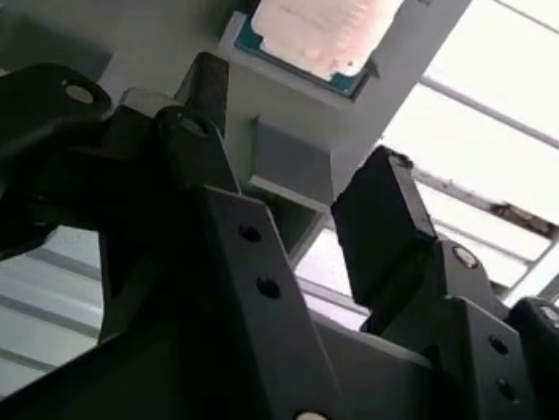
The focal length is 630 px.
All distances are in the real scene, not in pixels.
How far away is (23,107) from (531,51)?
0.659 ft

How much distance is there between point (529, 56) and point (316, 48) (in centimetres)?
8.5

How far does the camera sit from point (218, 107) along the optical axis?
0.126 meters

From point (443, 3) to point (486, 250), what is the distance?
0.408 feet

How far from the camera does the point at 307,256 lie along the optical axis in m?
0.297

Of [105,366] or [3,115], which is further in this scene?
[3,115]

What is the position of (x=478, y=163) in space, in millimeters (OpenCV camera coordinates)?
(84, -20, 267)

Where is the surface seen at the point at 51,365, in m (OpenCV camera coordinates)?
(-0.124, 0.084, 0.343)

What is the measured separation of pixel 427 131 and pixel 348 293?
0.309 ft

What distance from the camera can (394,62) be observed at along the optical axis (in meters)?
0.232

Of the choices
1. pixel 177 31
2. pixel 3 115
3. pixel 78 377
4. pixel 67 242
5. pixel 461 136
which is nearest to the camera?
pixel 78 377

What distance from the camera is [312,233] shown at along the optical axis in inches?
9.11

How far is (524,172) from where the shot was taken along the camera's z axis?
26.9cm

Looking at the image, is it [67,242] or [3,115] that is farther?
[67,242]

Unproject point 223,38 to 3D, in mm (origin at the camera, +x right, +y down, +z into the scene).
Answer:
(-20, -59, 215)

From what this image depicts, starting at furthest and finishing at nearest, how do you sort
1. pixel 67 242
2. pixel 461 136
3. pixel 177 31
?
pixel 67 242, pixel 461 136, pixel 177 31

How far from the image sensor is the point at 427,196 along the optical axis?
277 mm

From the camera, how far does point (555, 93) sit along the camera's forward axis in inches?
9.73

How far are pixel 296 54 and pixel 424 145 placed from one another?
0.076 m

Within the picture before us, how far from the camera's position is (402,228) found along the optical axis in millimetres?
133

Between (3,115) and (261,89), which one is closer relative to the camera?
(3,115)

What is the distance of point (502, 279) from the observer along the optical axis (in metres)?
0.304

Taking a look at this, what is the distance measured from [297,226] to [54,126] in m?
0.153
